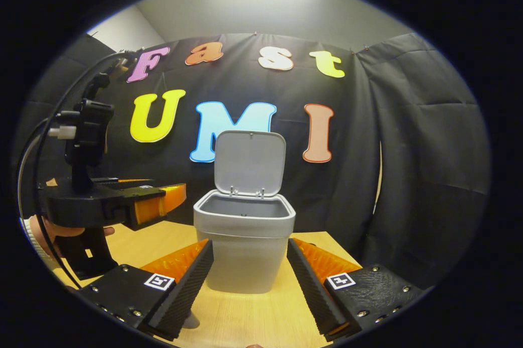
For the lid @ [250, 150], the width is 19.4 cm.
